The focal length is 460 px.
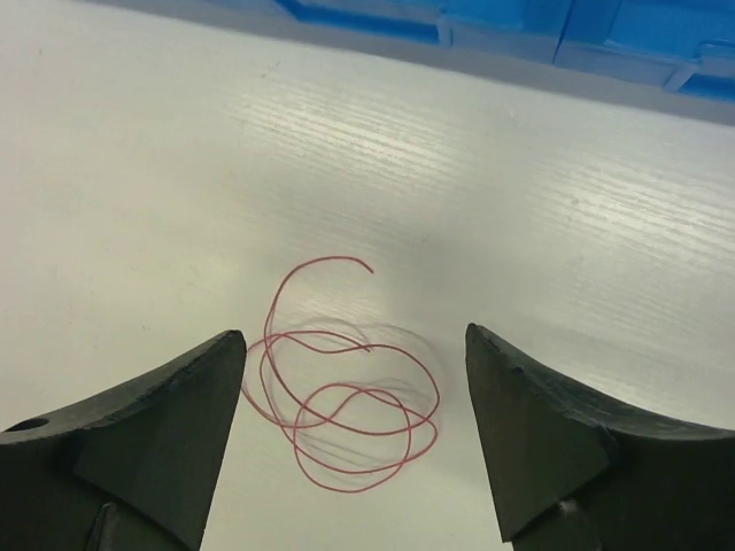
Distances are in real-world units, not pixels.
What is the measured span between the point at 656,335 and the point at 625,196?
63mm

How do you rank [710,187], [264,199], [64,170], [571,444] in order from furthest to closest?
[64,170] > [264,199] > [710,187] > [571,444]

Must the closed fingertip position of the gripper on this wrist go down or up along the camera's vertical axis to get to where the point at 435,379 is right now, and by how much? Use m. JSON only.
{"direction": "down", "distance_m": 0.032}

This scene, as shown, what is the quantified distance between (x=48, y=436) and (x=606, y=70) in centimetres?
19.2

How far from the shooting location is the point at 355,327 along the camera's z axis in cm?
23.6

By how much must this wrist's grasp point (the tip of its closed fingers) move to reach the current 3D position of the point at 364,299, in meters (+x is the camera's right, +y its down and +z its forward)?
(0.003, -0.009, 0.083)

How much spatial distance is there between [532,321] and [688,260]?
69 mm

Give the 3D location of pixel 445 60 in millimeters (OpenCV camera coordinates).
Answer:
(34, -99, 205)

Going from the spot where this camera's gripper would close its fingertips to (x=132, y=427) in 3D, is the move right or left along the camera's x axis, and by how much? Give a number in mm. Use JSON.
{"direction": "left", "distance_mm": 36}

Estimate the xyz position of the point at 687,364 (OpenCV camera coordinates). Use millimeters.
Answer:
(139, 38, 197)

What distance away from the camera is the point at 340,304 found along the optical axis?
23.6 cm

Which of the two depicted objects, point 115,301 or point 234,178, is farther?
point 115,301

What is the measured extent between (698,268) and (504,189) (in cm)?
8.7

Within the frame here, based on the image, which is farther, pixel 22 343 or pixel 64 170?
pixel 22 343

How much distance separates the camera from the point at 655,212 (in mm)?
191

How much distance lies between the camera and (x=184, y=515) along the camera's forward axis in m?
0.10

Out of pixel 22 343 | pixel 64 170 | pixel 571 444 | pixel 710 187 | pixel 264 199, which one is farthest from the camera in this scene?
pixel 22 343

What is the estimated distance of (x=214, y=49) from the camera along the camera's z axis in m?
0.23

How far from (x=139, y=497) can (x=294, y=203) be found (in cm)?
17.2

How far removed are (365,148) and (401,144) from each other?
0.02 m

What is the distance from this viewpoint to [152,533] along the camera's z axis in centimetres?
8.5

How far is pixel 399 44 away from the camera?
0.21 m

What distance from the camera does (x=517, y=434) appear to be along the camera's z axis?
0.319 ft

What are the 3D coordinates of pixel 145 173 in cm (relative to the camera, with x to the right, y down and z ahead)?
(-12.8, -5.9, 25.6)

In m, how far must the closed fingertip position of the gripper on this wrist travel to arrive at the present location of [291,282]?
0.10

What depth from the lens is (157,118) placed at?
9.78 inches

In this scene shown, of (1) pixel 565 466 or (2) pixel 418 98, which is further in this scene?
(2) pixel 418 98
